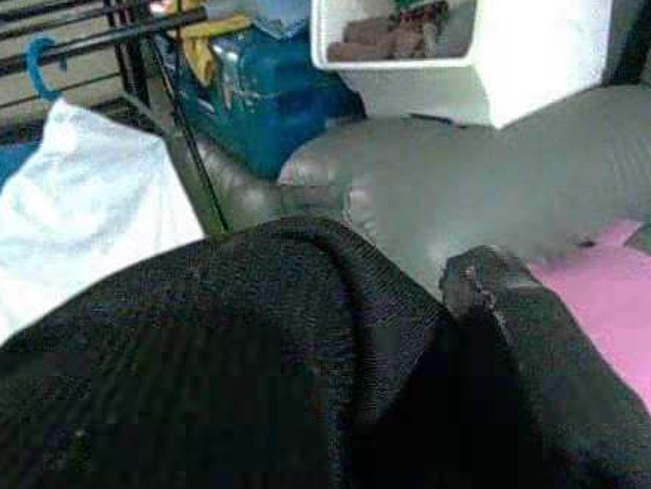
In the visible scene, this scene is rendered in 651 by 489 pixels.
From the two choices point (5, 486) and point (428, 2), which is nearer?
point (5, 486)

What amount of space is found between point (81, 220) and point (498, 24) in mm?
615

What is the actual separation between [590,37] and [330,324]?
43.78 inches

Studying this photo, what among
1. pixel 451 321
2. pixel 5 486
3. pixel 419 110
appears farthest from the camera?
pixel 419 110

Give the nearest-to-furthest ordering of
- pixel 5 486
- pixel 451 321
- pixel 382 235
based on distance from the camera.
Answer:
pixel 5 486 < pixel 451 321 < pixel 382 235

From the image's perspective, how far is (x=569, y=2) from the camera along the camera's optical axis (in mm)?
950

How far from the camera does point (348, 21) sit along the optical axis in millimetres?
1089

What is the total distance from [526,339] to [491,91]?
0.889 meters

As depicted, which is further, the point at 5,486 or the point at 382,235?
the point at 382,235

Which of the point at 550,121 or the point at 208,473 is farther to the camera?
the point at 550,121

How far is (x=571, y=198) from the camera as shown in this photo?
0.876 meters

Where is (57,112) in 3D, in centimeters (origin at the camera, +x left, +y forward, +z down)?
(29.7, 66.4, -14.7)

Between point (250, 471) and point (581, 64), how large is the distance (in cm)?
111.0

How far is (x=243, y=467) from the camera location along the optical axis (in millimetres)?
68

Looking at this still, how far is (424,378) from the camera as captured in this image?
3.12 inches

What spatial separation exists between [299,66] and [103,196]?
51.8cm

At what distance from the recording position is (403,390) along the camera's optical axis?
0.077 m

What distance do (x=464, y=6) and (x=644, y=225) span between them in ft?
1.474

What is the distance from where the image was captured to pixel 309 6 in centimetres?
111.7

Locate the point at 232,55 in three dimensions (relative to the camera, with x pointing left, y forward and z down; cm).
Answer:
(17.5, 113.7, -35.9)

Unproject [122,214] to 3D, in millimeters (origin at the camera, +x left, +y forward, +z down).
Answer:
(248, 733, -36)

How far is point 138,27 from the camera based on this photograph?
70.3cm

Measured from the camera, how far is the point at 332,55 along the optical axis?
106.4 cm
